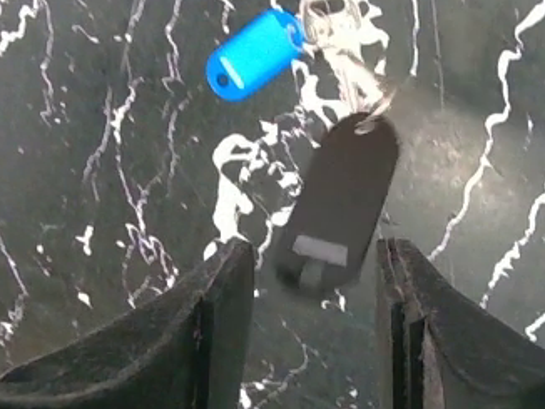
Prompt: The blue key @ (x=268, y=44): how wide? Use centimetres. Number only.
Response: 2.2

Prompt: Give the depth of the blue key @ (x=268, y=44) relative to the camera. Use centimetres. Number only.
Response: 26.4

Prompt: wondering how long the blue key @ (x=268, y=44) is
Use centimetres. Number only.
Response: 4.7

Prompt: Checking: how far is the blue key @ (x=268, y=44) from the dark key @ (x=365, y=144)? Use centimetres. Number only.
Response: 5.6

